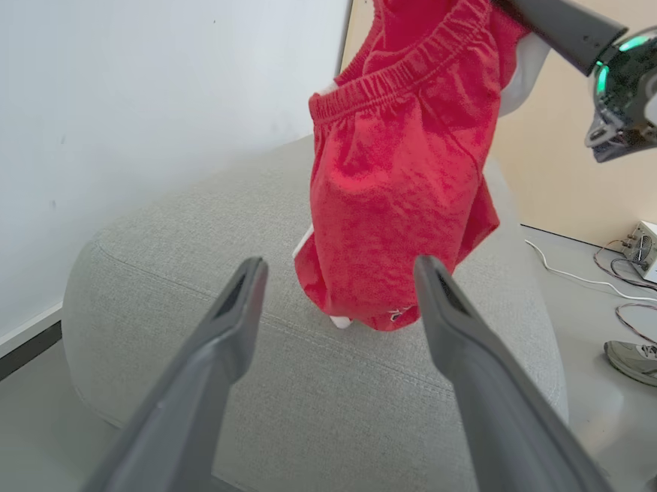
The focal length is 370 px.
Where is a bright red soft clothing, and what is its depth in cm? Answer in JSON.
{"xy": [406, 118], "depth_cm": 18.0}
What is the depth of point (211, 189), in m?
0.49
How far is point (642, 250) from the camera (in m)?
1.33
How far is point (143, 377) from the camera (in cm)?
37.3
